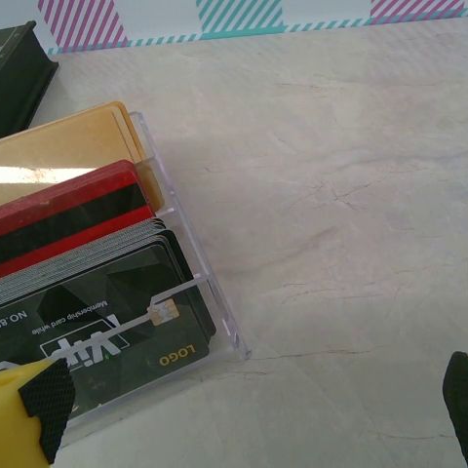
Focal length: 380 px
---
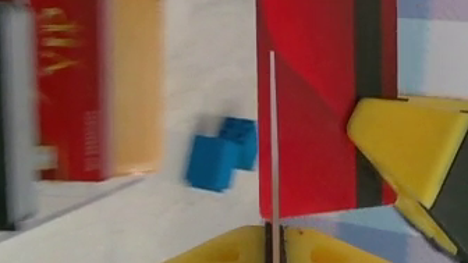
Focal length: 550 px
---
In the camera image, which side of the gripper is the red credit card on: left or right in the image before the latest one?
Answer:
Left
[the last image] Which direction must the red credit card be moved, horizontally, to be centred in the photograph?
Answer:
Left
